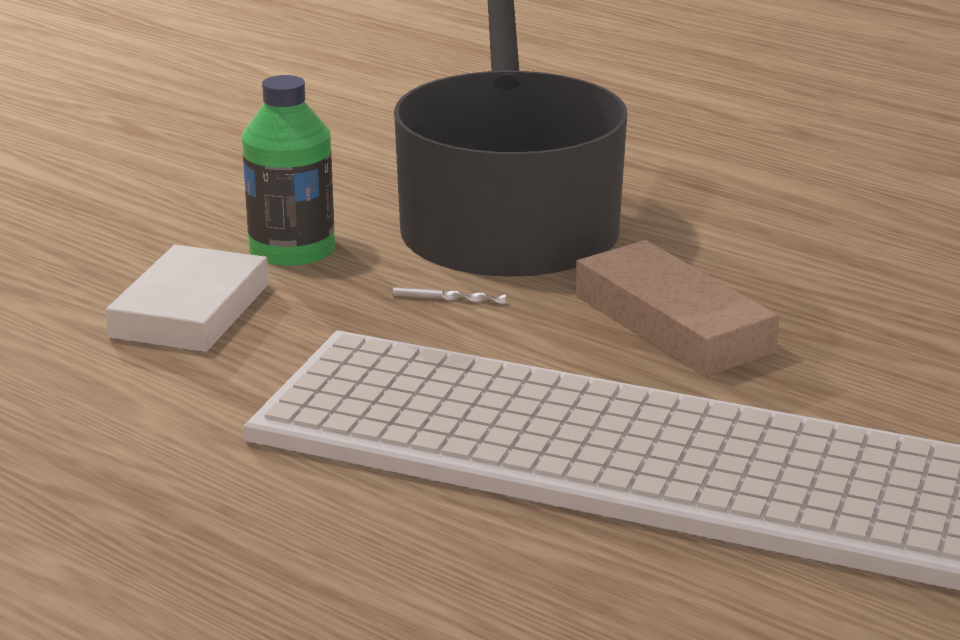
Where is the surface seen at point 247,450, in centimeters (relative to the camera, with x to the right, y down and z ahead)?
(-13.8, 7.8, 106.5)

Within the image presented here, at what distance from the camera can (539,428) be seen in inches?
41.53

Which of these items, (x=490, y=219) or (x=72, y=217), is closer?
(x=490, y=219)

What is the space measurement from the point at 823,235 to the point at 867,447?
0.332 meters

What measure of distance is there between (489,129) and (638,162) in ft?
0.464

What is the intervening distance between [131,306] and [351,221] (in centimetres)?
23.0

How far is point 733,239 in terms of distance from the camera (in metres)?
1.331

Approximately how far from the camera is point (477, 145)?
4.589 feet

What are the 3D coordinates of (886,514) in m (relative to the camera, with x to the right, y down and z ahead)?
(0.221, 0.106, 0.974)

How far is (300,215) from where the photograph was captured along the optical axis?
4.180 ft

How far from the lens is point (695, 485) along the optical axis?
1.003 m

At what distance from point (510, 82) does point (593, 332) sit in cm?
26.8

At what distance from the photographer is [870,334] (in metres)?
1.197

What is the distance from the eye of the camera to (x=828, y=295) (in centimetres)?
124.8

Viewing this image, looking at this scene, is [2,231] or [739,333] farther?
[2,231]

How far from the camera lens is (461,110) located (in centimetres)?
138.1

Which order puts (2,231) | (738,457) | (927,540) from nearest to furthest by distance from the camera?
(927,540) < (738,457) < (2,231)
